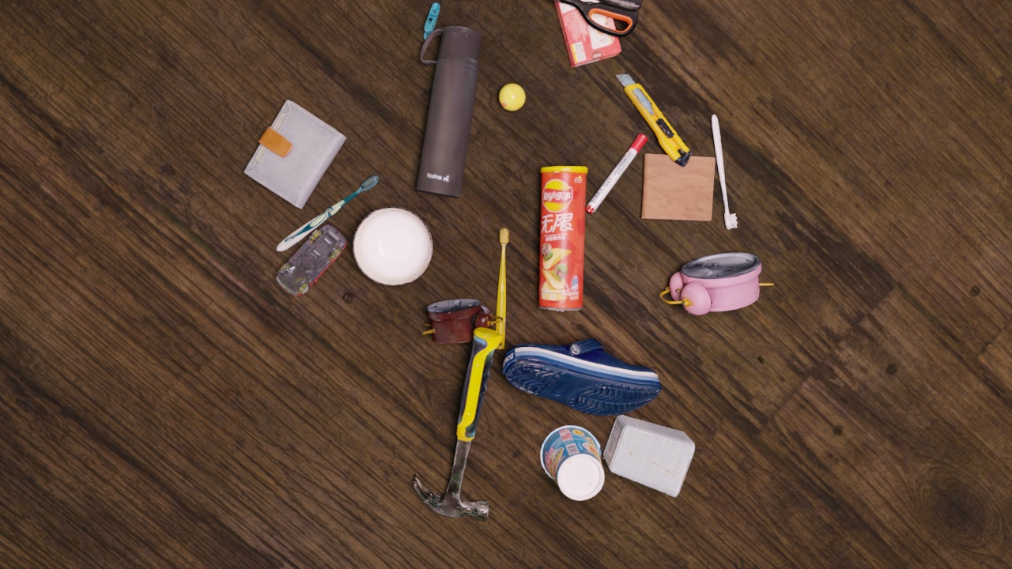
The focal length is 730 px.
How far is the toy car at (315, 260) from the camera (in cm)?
109.7
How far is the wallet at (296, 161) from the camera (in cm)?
108.6
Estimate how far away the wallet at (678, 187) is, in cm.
113.1
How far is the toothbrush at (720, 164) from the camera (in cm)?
113.1
